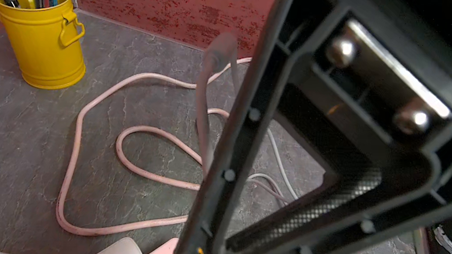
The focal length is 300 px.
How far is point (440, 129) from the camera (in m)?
0.062
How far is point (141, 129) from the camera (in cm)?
41.9
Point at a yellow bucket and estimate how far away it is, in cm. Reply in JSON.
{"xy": [45, 32], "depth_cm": 38.9}
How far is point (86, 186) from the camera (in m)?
0.357
